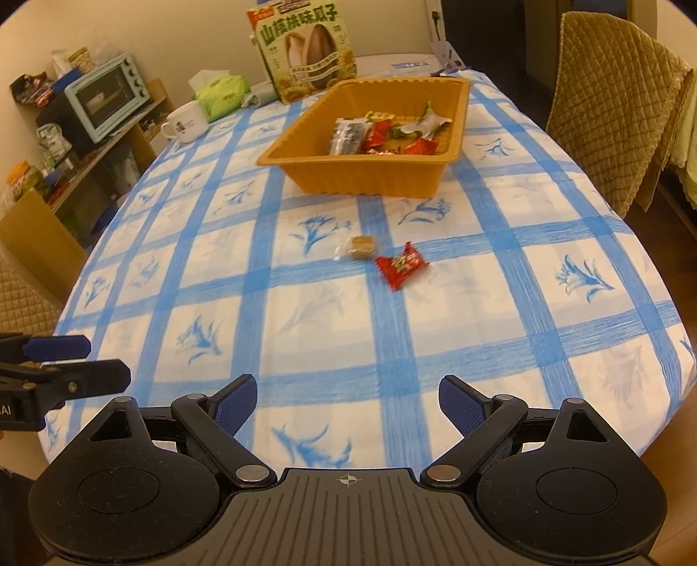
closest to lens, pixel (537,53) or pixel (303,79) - pixel (303,79)
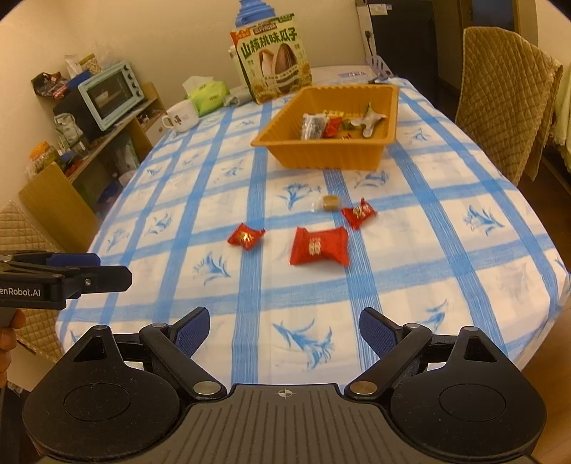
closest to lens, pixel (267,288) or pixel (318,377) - pixel (318,377)
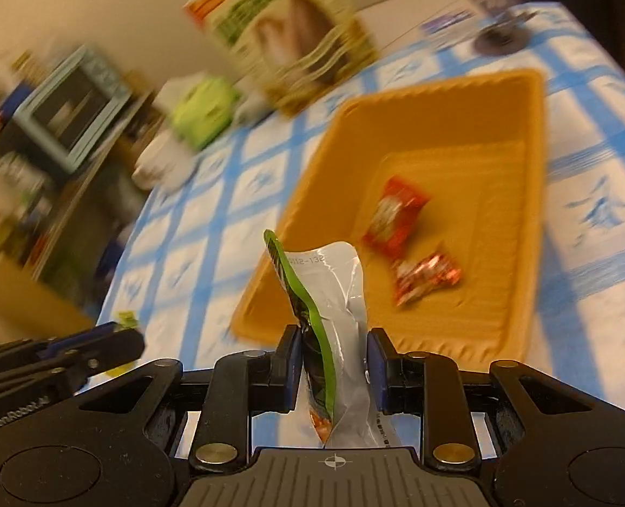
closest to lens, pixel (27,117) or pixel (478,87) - pixel (478,87)
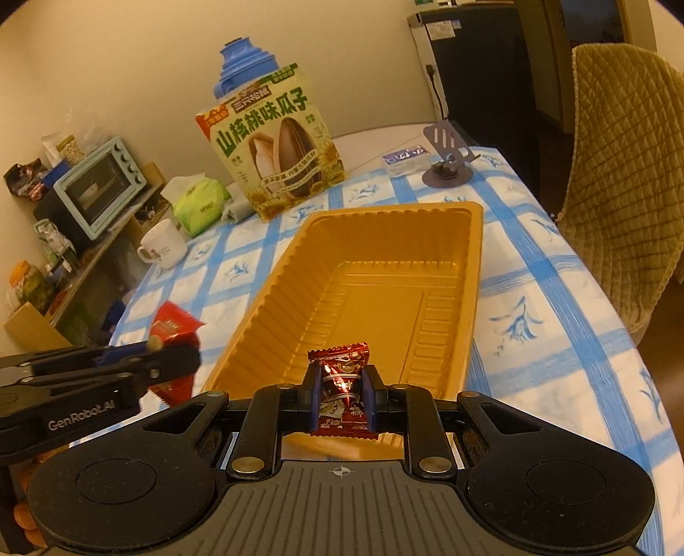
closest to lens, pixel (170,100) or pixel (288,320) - pixel (288,320)
